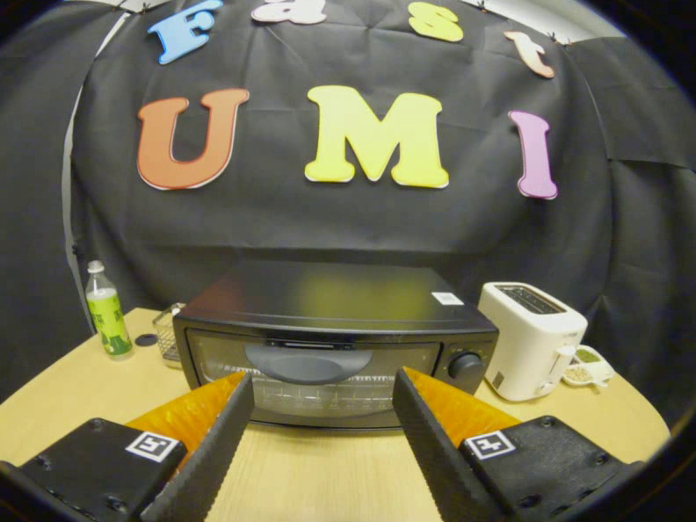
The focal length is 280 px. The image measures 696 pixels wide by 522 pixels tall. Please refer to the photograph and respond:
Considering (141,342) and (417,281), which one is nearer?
(417,281)

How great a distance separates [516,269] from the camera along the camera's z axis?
68.8cm

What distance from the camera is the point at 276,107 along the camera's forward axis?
568 mm

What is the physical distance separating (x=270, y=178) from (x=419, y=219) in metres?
0.353

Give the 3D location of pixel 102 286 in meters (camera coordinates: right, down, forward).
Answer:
(-0.404, 0.046, 0.333)

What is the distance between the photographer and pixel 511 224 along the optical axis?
654mm

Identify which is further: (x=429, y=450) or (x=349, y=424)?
(x=349, y=424)

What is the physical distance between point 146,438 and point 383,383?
0.792ft

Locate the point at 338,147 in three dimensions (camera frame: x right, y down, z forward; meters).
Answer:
(-0.017, -0.299, 0.600)

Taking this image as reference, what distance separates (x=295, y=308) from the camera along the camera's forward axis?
0.271 meters

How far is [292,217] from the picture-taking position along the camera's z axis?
1.977 feet

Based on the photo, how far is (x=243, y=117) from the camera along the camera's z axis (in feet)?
1.836

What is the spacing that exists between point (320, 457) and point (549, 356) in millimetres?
335

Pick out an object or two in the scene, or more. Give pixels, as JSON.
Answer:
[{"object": "wooden desk", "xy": [317, 481]}]

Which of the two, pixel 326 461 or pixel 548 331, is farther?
pixel 548 331

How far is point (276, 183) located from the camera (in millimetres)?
591

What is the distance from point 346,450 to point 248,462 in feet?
0.395

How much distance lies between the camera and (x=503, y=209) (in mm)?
643
